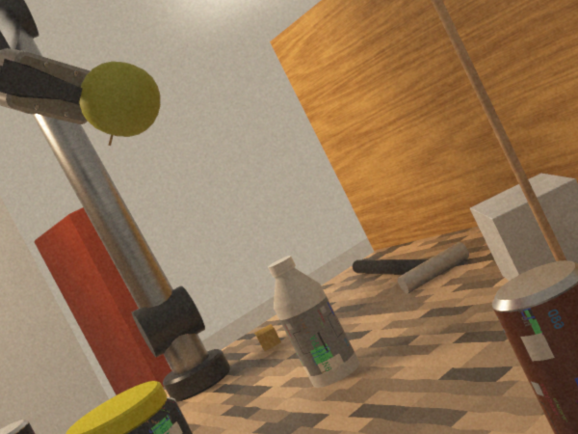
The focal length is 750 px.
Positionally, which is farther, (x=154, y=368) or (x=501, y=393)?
(x=154, y=368)

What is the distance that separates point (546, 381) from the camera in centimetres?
39.5

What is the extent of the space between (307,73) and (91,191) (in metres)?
0.521

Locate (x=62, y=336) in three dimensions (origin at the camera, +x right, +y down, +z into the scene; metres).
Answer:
(-0.848, 0.445, 2.831)

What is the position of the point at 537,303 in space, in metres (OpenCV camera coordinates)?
(0.126, 0.044, 0.383)

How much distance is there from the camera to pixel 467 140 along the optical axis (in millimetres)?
1221

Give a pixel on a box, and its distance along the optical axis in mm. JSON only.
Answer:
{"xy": [523, 232], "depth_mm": 807}

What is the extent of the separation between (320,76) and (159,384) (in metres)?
0.963

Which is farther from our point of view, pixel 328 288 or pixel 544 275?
pixel 328 288

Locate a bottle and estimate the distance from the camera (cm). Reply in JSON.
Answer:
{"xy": [311, 325], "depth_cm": 85.3}

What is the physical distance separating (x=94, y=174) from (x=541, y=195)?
2.208 ft

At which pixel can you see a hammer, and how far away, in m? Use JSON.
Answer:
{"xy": [419, 267], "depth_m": 1.086}

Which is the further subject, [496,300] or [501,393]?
[501,393]

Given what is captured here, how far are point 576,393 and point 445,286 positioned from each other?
2.082 ft

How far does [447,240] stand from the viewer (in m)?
1.297

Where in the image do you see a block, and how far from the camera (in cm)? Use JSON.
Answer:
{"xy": [268, 338], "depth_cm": 117.1}

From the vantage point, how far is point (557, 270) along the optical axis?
0.404 meters

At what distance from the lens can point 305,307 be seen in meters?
0.852

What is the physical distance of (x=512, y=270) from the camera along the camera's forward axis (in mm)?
838

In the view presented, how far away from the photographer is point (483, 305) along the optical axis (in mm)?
866

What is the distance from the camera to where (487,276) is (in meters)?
0.969
